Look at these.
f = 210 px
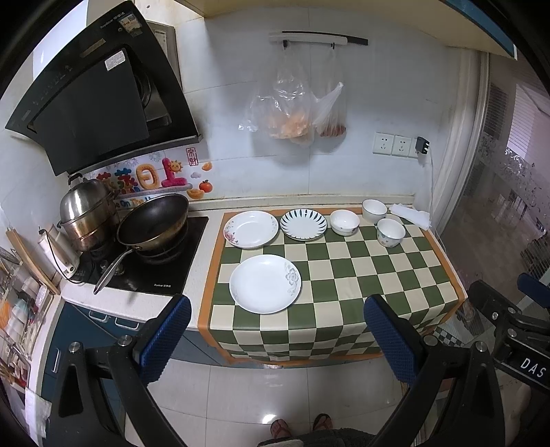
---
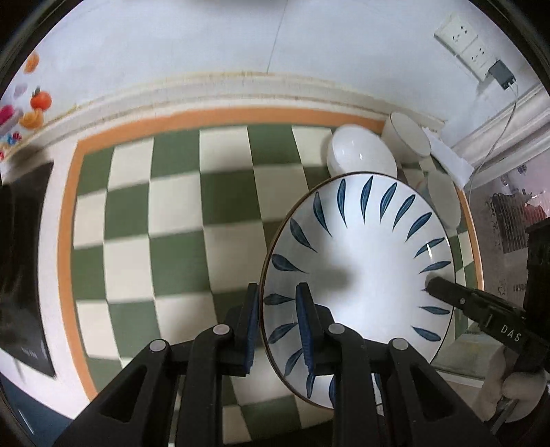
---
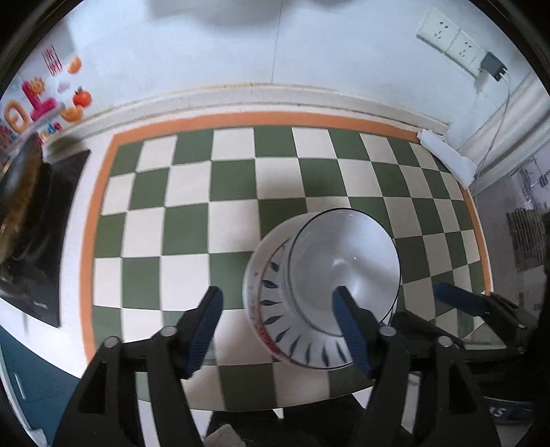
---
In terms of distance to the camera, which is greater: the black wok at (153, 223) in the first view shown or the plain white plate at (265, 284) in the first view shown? the black wok
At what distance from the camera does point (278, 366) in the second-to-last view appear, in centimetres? roughly 10.3 centimeters
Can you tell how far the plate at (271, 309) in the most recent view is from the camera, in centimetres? roughly 23.9 centimeters
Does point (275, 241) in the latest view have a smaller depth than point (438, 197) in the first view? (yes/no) yes
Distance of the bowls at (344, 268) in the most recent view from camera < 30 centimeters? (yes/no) yes
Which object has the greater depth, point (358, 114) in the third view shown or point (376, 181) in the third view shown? point (358, 114) in the third view shown
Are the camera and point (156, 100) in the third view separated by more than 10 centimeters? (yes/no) yes
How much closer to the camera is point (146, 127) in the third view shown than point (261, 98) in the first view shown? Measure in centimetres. 16.9 centimeters
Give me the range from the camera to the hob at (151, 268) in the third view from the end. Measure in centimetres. roughly 68.3 centimeters
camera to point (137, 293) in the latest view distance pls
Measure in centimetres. roughly 26.0 centimeters
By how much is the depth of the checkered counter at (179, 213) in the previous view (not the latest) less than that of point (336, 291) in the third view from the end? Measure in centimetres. 34.4 centimeters
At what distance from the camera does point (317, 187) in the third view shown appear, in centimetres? roughly 34.4 centimeters
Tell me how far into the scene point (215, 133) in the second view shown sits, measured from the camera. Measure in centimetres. roughly 29.6 centimeters
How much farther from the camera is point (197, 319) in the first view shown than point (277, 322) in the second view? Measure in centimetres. 43.4 centimeters
